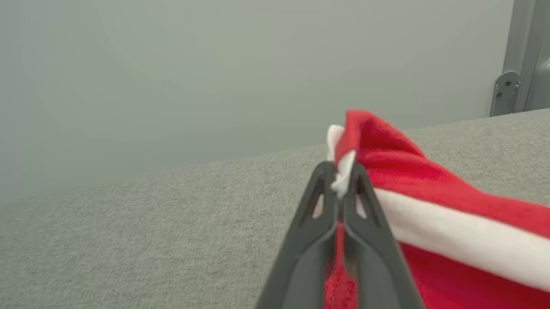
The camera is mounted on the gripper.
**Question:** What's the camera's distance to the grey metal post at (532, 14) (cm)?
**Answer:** 43.2 cm

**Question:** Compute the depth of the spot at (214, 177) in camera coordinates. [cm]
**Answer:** 25.8 cm

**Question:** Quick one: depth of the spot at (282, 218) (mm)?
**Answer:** 204 mm

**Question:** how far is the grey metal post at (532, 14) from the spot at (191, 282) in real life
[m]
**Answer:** 0.526 m

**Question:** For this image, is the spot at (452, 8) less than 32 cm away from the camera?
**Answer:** nope

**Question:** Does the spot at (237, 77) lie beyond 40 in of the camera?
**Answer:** nope

